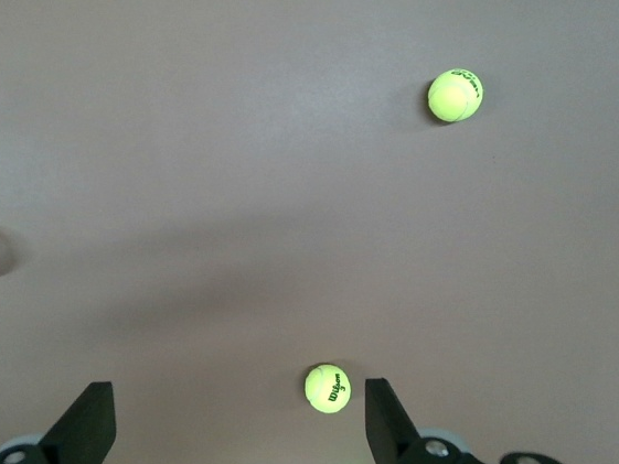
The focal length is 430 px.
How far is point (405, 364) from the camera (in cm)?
66.2
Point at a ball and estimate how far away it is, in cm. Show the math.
Location: (456, 94)
Edge pixels: (432, 83), (478, 107)
Size in the image = √((478 − 432)² + (107 − 83)²) = 52 px
Real size ≈ 6.5 cm
Distance from the camera = focal length × real size / size in the image = 430 × 6.5 / 52 = 53.8 cm
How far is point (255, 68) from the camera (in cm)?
58.5
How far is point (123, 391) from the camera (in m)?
0.678
